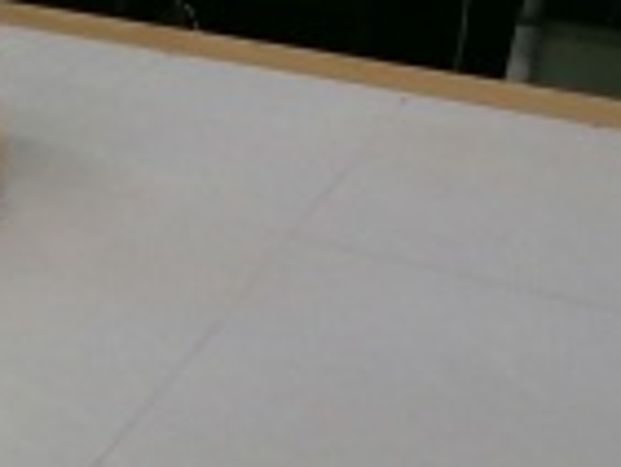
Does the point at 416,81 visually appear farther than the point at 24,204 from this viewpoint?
Yes

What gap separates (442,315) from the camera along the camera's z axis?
0.927ft

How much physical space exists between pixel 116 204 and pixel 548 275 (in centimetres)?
14.2

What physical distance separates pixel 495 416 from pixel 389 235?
94mm

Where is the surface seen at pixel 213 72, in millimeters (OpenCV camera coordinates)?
(-47, -76, 460)

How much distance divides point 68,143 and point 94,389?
162 millimetres

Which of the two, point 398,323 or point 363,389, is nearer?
point 363,389

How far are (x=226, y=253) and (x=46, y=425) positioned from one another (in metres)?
0.098

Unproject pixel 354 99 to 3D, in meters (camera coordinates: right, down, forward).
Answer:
(0.018, -0.059, 0.438)

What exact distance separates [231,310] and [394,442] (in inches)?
2.68

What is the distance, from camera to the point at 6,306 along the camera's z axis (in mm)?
266

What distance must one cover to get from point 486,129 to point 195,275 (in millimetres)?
172

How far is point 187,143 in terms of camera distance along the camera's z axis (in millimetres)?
381

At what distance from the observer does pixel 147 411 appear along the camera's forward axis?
0.231 metres

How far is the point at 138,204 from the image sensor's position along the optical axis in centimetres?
32.8

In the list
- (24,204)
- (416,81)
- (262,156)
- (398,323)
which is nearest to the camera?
(398,323)

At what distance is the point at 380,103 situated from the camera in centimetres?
43.6

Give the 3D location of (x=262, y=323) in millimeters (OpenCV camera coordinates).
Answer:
(-14, 26, 270)

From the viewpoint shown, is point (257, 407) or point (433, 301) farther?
point (433, 301)

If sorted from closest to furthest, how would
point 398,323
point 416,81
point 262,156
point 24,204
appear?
point 398,323
point 24,204
point 262,156
point 416,81

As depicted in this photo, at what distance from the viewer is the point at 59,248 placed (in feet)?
0.975

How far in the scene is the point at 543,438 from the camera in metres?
0.237

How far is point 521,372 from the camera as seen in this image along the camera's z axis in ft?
0.850
